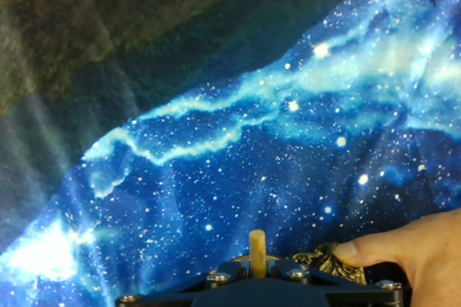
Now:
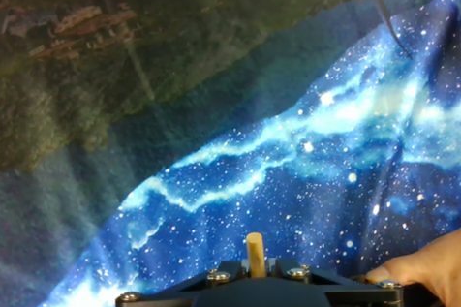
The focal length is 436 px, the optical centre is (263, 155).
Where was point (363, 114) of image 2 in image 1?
[364, 70]
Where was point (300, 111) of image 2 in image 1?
[287, 65]
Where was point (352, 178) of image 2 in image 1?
[340, 142]
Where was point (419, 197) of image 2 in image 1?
[420, 167]
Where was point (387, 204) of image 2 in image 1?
[381, 173]
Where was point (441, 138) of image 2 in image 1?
[459, 102]
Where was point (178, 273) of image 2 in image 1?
[144, 221]
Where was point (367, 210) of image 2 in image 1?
[351, 179]
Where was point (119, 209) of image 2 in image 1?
[82, 159]
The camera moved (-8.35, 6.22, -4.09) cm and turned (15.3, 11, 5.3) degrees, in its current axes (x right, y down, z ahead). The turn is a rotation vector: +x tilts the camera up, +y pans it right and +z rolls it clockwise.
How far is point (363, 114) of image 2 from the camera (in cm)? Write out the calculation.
Same point in image 1: (364, 70)
Lens distortion: small
Corrected for the turn = (364, 70) rotated by (-15.3, -11, -5.3) degrees = (275, 184)
Disparity in x = 275 - 363 = -88 px
Pixels from centre = 275 - 263 = 12 px
Depth = (focal length * move right - pixels from centre * move ahead) / disparity = (436 * (-8.35) - 12 * (-4.09)) / (-88) = (-3640.6 - (-49.08)) / (-88) = -3591.52 / (-88) = 40.8 cm
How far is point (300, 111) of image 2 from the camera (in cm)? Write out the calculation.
Same point in image 1: (287, 65)
Lens distortion: small
Corrected for the turn = (287, 65) rotated by (-15.3, -11, -5.3) degrees = (200, 185)
Disparity in x = 200 - 300 = -100 px
Pixels from centre = 200 - 263 = -63 px
Depth = (focal length * move right - pixels from centre * move ahead) / disparity = (436 * (-8.35) - (-63) * (-4.09)) / (-100) = (-3640.6 - 257.67) / (-100) = -3898.27 / (-100) = 39.0 cm
